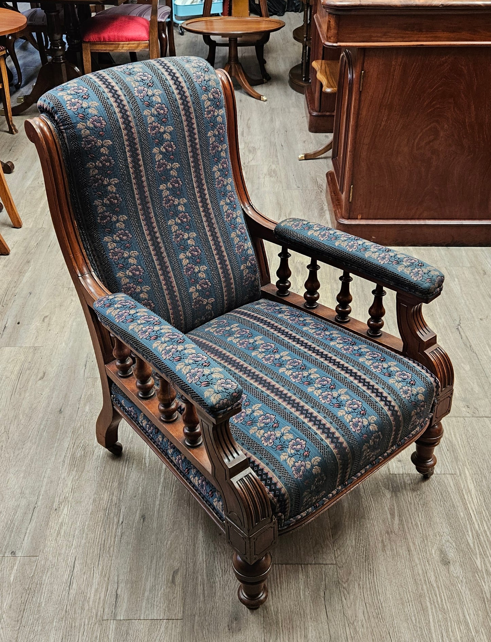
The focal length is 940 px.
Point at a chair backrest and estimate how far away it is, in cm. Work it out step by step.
Position in the image: (157, 186)
Endpoints: (113, 68), (205, 321)
Size in pixels = sqrt((205 - 113)**2 + (321 - 68)**2) = 269 px
Actual size ~ 58.7 cm
Depth = focal length * actual size / size in pixels = 940 * 58.7 / 269 = 205.1 cm
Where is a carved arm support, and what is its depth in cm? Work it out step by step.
Position in the image: (208, 409)
Endpoints: (122, 293), (272, 544)
Size in pixels = sqrt((272 - 122)**2 + (544 - 293)**2) = 292 px
Actual size ~ 54.5 cm
Depth = focal length * actual size / size in pixels = 940 * 54.5 / 292 = 175.4 cm
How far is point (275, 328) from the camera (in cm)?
212.7
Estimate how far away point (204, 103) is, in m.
2.076
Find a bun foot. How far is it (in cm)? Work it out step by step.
Position in the image: (252, 579)
Endpoints: (252, 563), (253, 610)
Size in pixels = sqrt((253 - 252)**2 + (610 - 563)**2) = 47 px
Actual size ~ 9.3 cm
Depth = focal length * actual size / size in pixels = 940 * 9.3 / 47 = 186.0 cm
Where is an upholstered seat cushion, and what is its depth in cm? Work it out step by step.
Position in the image: (311, 402)
Endpoints: (188, 335), (404, 443)
Size in pixels = sqrt((404 - 188)**2 + (443 - 335)**2) = 241 px
Actual size ~ 49.8 cm
Depth = focal length * actual size / size in pixels = 940 * 49.8 / 241 = 194.2 cm
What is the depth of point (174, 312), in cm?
213.4
